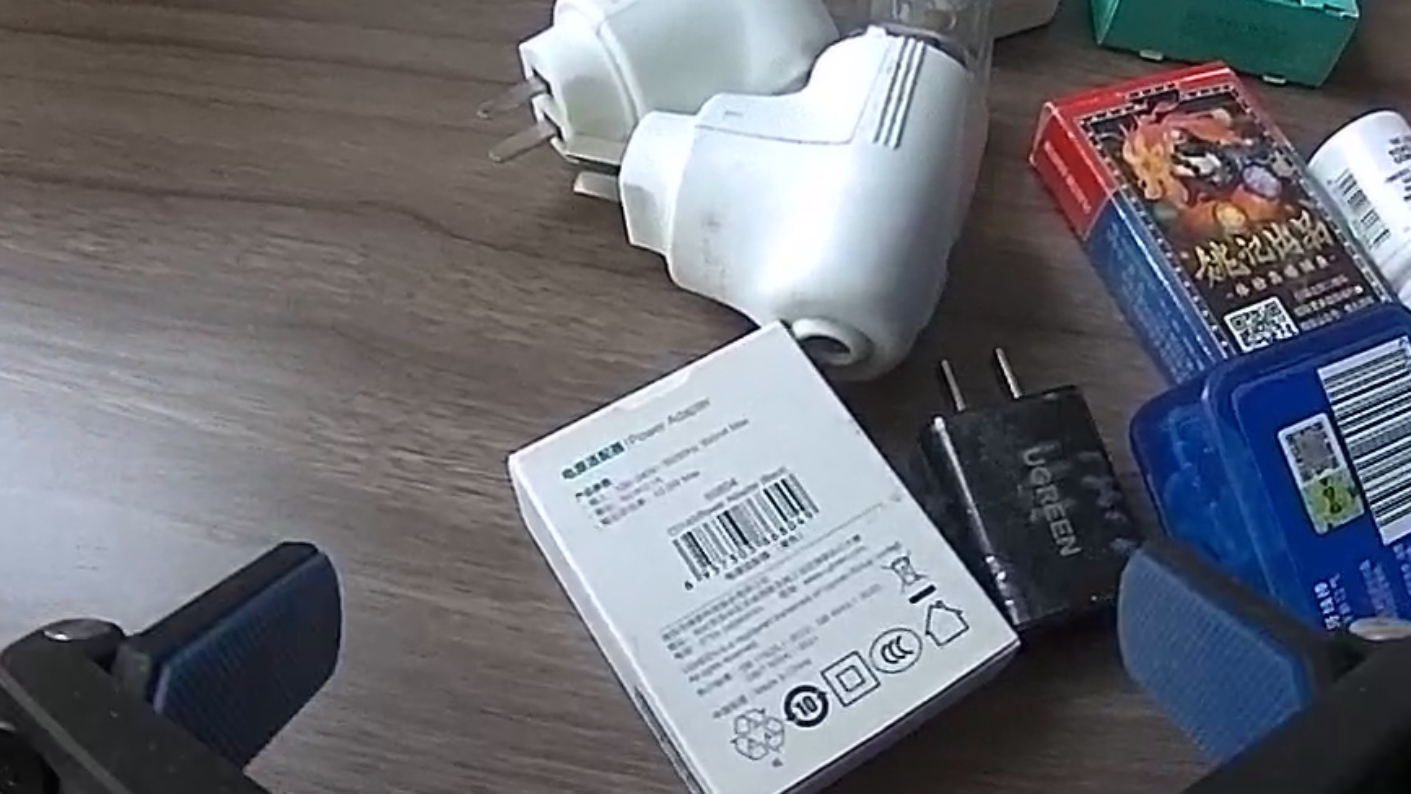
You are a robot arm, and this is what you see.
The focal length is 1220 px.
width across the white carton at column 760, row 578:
61 millimetres
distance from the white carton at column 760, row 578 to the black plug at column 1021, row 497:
52 millimetres
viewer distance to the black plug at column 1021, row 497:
219 millimetres
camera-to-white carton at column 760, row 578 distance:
203 millimetres
